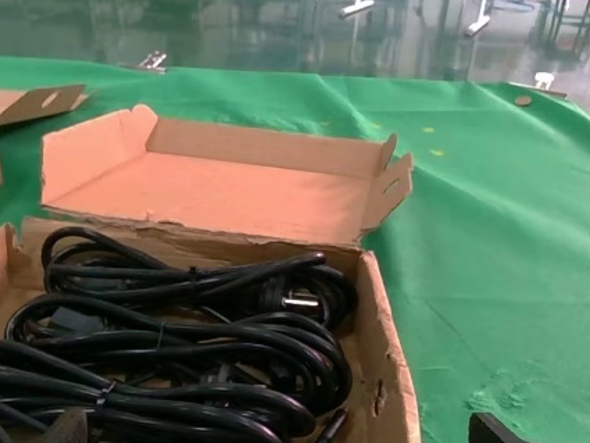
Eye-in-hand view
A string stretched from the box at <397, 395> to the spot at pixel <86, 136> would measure 0.316 meters.
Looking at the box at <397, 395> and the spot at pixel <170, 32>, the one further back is the spot at pixel <170, 32>.
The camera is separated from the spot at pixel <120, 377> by 0.288 meters.
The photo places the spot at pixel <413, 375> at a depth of 0.309 meters.
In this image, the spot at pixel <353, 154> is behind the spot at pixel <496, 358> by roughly 0.174 meters.
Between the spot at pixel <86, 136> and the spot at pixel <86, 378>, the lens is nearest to the spot at pixel <86, 378>.
